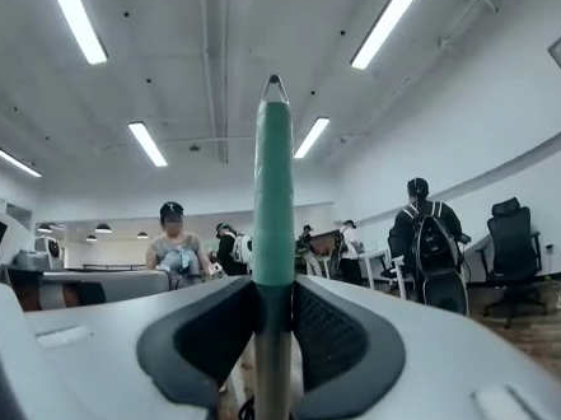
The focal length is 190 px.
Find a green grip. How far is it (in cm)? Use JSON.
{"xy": [272, 239], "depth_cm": 9.4}
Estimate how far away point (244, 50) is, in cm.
218.8
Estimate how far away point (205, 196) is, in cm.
456.5
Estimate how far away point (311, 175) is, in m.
5.21
